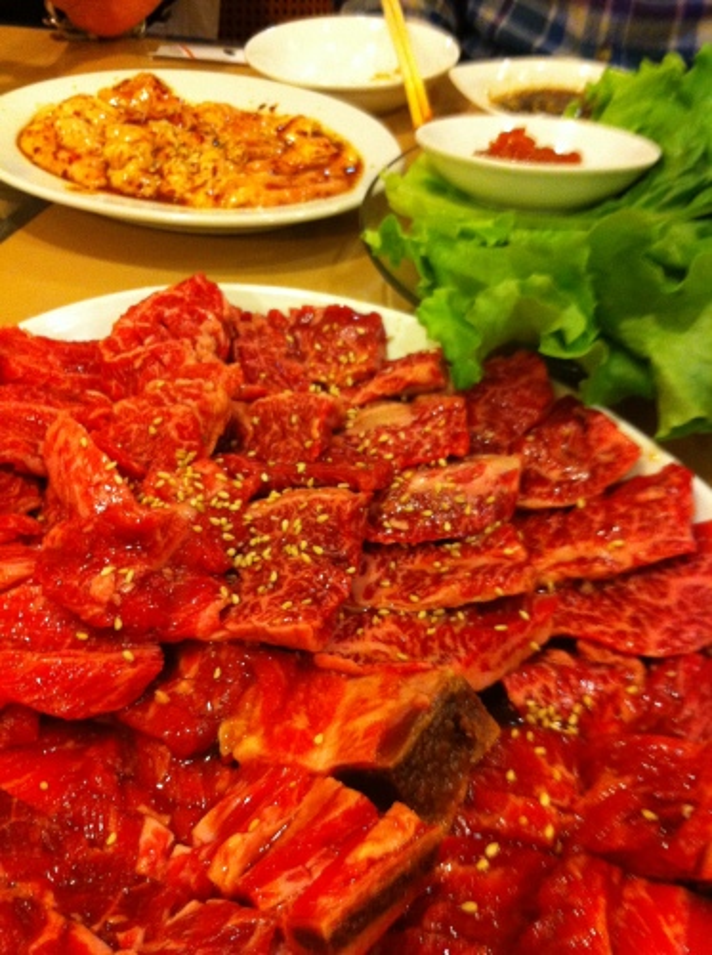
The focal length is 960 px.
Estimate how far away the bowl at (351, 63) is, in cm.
67.2
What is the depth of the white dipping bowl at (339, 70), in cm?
67.2
